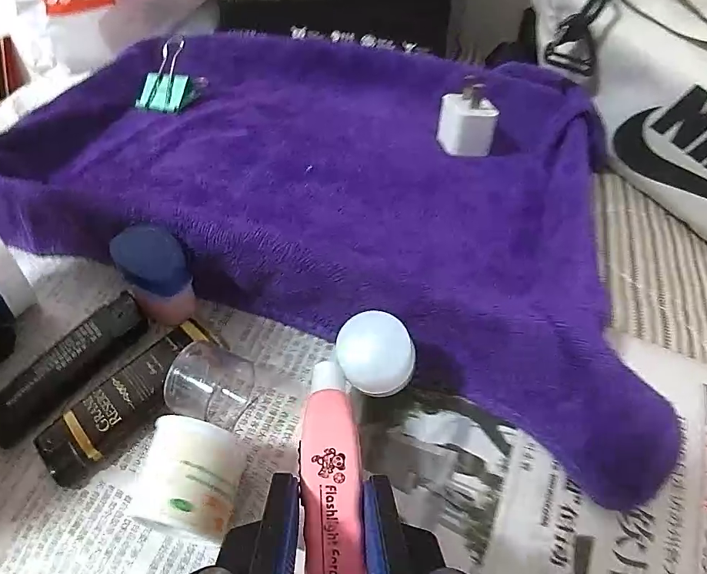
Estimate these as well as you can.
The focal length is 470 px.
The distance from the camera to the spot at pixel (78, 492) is 12.8 cm.
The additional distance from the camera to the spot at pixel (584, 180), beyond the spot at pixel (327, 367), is 6.3 cm.
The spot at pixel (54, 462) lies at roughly 12.6 cm from the camera.
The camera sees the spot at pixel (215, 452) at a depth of 12.1 cm.
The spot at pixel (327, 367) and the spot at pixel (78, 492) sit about 9.6 cm from each other.
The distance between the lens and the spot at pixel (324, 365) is 13.8 cm.
